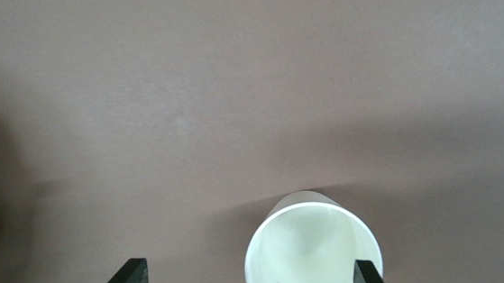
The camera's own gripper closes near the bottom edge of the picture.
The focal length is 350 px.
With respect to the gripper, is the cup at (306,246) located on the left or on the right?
Right, I think.
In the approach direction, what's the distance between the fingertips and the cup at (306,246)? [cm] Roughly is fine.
That'd be 11cm.
